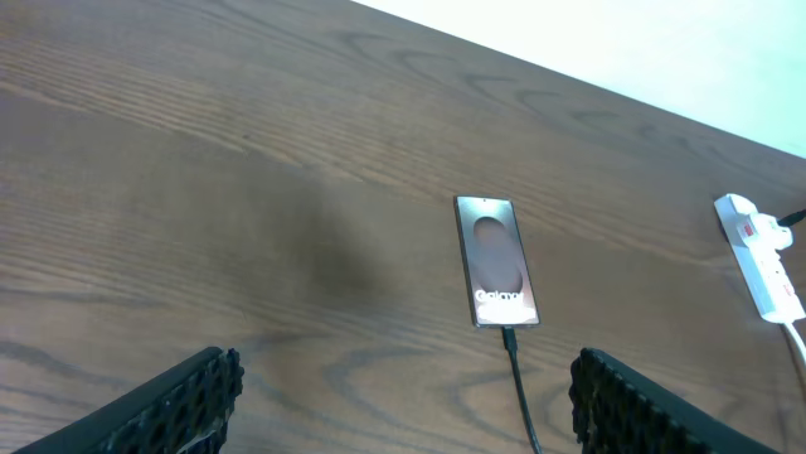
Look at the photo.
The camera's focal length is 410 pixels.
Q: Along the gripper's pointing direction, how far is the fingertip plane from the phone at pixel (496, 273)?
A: About 12.9 inches.
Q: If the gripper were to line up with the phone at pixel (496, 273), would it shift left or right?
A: Right.
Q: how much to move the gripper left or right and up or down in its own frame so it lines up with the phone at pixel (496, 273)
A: 4.0 inches to the right, then 7.1 inches down.
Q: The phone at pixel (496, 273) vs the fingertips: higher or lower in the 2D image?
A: Higher.
